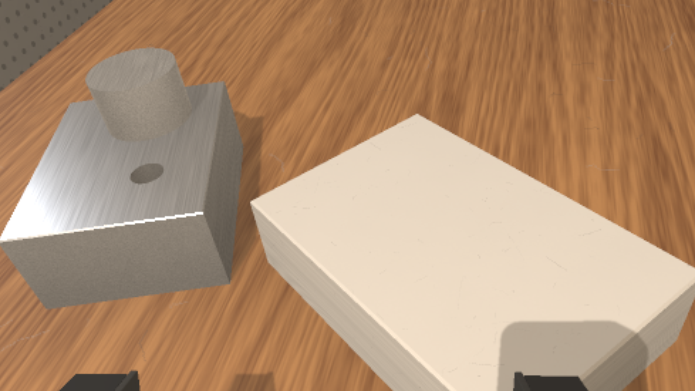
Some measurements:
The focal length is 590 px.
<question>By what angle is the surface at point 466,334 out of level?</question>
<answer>0 degrees.</answer>
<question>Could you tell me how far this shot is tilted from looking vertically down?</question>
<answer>51 degrees.</answer>
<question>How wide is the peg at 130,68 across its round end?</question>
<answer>3.4 centimeters.</answer>
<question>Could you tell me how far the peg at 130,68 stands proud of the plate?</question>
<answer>2.1 centimeters.</answer>
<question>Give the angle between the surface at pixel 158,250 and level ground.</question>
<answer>90 degrees.</answer>
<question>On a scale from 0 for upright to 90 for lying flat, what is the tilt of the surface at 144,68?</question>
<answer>90 degrees.</answer>
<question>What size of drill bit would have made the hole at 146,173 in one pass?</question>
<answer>1.2 centimeters.</answer>
